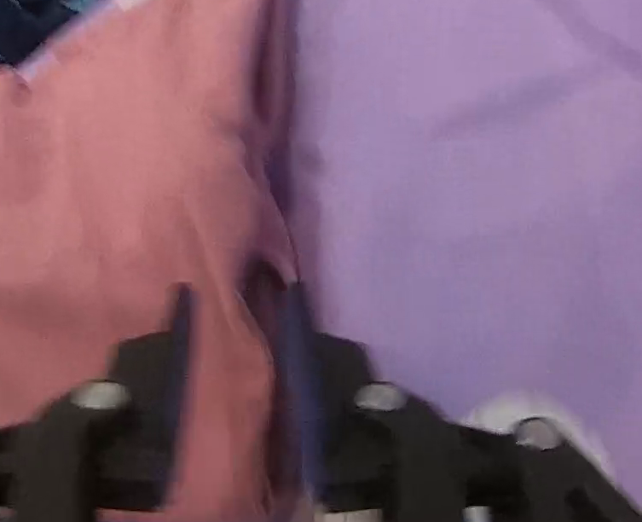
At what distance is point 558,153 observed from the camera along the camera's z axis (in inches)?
5.45

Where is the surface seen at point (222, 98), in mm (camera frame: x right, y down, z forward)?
(-34, -57, 175)

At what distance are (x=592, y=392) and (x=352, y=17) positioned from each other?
174 mm

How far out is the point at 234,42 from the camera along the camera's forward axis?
184 mm

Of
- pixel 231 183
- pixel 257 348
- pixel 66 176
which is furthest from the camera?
pixel 66 176

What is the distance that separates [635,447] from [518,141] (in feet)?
0.303

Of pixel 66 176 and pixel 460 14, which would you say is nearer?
pixel 460 14

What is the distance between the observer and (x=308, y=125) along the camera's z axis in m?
0.186

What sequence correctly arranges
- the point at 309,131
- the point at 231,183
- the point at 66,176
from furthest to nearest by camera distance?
the point at 66,176
the point at 309,131
the point at 231,183

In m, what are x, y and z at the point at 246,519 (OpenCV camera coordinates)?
(-0.016, 0.068, 0.123)

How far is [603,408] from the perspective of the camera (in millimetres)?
108

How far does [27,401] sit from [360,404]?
14.8 centimetres

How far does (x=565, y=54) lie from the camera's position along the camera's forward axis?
15.0 cm

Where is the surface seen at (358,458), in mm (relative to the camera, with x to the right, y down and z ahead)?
(7, 31, 78)

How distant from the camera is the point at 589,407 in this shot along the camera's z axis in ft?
0.361

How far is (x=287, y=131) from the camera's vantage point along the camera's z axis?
189mm

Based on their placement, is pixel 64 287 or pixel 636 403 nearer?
pixel 636 403

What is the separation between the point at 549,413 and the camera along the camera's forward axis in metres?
0.114

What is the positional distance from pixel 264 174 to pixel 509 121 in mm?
81

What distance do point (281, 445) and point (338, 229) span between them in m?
0.067

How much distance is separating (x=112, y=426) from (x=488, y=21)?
0.177 meters

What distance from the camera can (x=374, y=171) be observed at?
0.542 ft

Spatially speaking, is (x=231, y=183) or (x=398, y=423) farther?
(x=231, y=183)
